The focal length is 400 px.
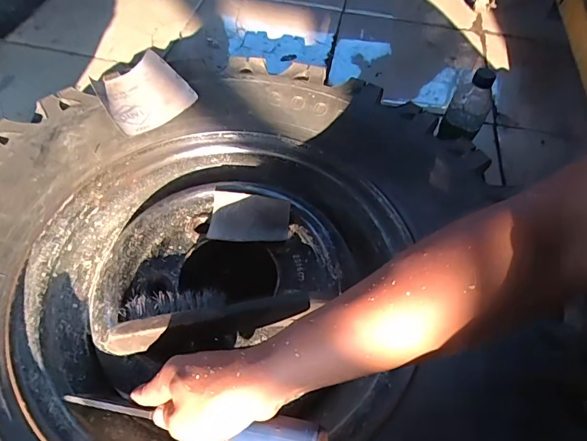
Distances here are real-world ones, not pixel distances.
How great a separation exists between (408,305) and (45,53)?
42.95 inches

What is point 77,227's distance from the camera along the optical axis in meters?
0.492

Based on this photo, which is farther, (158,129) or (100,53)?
(100,53)

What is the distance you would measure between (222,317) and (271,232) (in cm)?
14.2

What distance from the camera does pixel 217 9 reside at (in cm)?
118.6

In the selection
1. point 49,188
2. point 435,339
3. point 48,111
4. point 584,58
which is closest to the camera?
point 435,339

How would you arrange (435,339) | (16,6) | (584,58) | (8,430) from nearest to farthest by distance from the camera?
1. (435,339)
2. (8,430)
3. (584,58)
4. (16,6)

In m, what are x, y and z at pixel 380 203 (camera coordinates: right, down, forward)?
(0.114, -0.022, 0.520)

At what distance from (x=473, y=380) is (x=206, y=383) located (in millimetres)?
246

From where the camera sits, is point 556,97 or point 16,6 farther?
point 16,6

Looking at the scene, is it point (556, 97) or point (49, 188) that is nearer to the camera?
point (49, 188)

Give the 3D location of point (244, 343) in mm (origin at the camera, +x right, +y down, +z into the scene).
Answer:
(-53, 133, 429)

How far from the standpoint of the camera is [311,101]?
23.11 inches

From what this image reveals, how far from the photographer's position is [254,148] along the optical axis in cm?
58.2

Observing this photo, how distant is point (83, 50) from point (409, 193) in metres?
0.910

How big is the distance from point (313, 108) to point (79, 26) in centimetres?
82.7

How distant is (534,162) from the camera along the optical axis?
0.862 metres

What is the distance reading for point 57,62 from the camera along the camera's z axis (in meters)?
0.961

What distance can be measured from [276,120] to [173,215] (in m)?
0.200

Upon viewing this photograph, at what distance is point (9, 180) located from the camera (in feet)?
1.553

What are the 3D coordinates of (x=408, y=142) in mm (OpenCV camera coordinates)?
(156, -106, 540)

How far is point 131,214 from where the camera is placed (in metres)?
0.543

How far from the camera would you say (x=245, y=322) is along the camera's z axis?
414 mm
